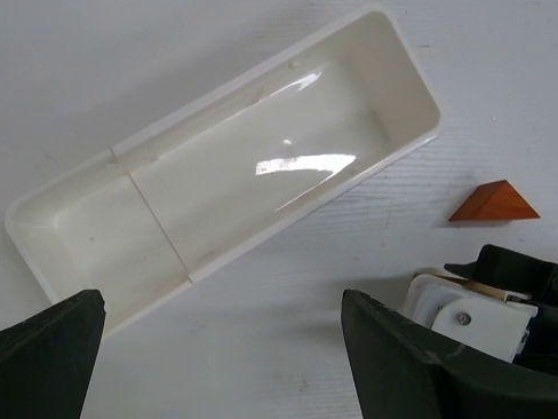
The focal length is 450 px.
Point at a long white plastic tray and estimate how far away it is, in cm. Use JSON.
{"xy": [193, 190], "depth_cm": 33.2}
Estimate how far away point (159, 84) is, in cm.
33.1
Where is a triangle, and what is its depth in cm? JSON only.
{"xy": [496, 199], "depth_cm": 33.3}
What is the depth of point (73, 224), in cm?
32.3
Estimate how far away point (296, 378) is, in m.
0.345
